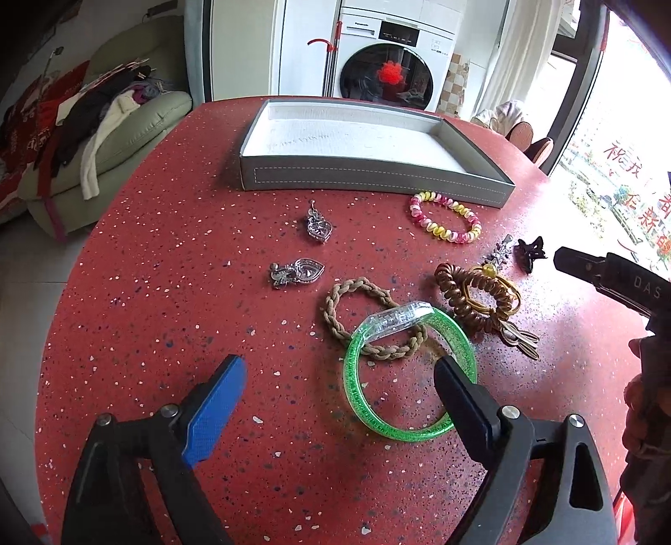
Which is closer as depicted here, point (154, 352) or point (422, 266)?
point (154, 352)

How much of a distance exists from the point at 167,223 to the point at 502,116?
1281 millimetres

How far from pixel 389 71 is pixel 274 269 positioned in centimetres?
135.8

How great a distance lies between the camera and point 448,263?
0.189 m

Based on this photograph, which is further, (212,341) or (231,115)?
(231,115)

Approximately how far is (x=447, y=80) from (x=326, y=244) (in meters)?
1.504

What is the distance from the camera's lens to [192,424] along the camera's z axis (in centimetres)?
6.2

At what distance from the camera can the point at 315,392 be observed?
0.124 m

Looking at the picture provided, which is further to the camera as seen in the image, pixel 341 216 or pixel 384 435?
pixel 341 216

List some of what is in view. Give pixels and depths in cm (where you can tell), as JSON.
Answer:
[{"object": "pink-yellow bead bracelet", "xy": [444, 218]}, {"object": "green armchair", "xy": [105, 138]}, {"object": "grey tray", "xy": [373, 174], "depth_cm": 20.9}, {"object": "brown coil tie", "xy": [474, 293]}, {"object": "braided brown band", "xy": [329, 312]}, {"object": "green bangle", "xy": [352, 377]}]

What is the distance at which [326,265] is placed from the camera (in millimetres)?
172

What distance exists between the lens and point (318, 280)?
0.539 feet

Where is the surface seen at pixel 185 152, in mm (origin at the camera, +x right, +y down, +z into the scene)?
(-200, -175, 260)

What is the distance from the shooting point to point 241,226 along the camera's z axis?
186 mm

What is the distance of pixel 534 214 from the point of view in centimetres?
27.2

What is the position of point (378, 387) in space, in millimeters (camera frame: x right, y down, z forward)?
(21, 53, 129)

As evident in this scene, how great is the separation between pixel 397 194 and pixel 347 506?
24.6cm

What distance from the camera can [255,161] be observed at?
0.610ft
